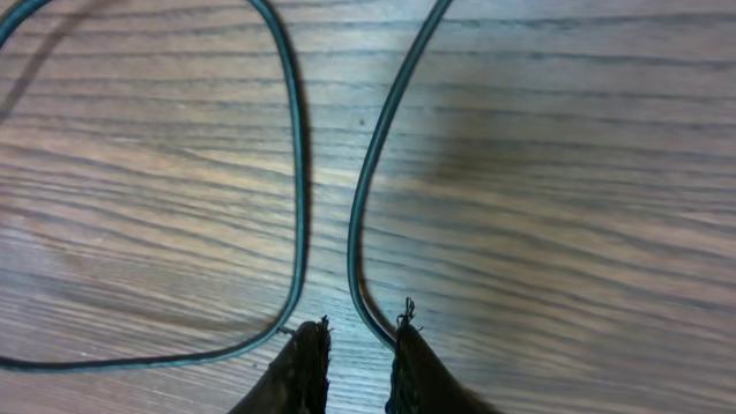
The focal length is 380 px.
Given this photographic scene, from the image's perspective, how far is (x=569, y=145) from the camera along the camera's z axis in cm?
12.3

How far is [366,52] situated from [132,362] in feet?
0.625

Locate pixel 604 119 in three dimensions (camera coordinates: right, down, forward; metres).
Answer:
(0.075, -0.028, 0.119)

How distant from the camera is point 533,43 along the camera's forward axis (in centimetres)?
11.5

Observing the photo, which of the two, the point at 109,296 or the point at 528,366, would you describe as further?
the point at 109,296

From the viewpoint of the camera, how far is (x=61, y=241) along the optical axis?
0.174 m

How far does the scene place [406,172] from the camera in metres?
0.135

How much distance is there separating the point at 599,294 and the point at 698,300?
3.2 cm

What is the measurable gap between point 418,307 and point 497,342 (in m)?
0.034

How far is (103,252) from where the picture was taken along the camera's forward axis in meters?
0.171

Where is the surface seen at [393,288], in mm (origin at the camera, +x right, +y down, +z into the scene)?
(10, 33, 150)

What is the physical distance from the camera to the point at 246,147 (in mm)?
143

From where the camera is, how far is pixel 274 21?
0.412 ft

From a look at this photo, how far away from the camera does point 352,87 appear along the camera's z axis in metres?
0.129

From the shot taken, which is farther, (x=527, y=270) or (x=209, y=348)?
(x=209, y=348)

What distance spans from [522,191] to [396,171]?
4.4 centimetres

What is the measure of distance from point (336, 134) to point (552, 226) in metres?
0.083

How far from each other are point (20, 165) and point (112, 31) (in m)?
0.080

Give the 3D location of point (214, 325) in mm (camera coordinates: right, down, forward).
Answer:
(-71, 55, 173)

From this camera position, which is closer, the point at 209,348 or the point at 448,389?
the point at 448,389

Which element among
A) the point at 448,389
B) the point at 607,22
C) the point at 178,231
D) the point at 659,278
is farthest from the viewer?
the point at 178,231

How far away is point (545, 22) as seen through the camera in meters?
0.113

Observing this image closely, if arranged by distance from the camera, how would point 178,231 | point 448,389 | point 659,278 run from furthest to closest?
point 178,231, point 659,278, point 448,389
